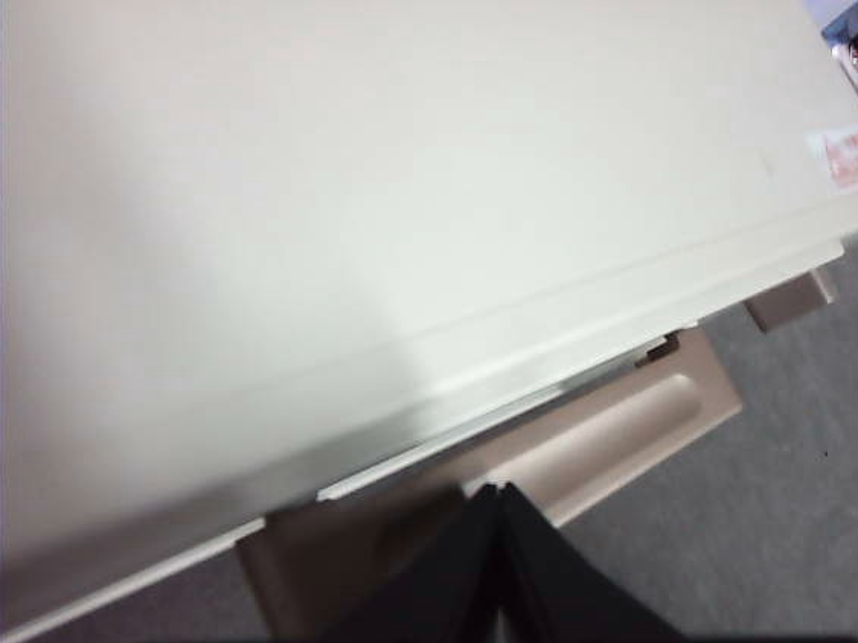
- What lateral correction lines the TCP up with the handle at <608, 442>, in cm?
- Right by 2.6 cm.
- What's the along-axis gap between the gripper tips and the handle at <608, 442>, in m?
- 0.028 m.
